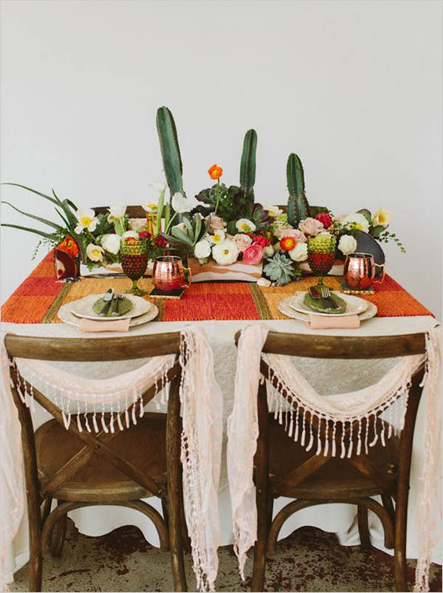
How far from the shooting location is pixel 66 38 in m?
3.38

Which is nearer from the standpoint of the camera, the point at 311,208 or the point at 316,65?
the point at 311,208

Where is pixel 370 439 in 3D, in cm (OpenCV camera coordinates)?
(37, 36, 160)

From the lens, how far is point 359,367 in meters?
1.63

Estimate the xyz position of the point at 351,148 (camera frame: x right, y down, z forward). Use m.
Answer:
(0.73, -0.83, 3.58)

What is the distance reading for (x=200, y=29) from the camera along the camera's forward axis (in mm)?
3387

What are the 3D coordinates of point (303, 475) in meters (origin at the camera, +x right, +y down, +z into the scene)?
(0.19, 0.40, 1.44)

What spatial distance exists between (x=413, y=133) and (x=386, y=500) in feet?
8.37

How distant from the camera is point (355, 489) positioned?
4.85 ft

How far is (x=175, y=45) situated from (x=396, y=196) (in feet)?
4.87

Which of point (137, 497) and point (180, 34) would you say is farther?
point (180, 34)

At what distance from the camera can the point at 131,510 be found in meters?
1.84

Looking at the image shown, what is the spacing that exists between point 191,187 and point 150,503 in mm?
2151

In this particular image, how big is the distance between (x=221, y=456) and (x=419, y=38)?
272 centimetres

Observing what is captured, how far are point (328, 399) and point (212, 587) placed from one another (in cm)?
54

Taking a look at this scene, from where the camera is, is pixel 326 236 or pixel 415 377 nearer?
pixel 415 377

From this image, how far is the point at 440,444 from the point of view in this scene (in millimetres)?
1465

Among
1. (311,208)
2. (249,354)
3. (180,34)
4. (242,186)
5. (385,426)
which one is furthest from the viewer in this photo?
(180,34)

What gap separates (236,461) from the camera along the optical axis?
4.69 ft

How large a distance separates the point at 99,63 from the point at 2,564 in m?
2.69

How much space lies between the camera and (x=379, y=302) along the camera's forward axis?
1879 mm

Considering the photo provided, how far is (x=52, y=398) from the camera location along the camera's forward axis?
5.38ft

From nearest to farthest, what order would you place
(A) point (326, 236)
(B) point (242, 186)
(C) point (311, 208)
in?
(A) point (326, 236) → (B) point (242, 186) → (C) point (311, 208)
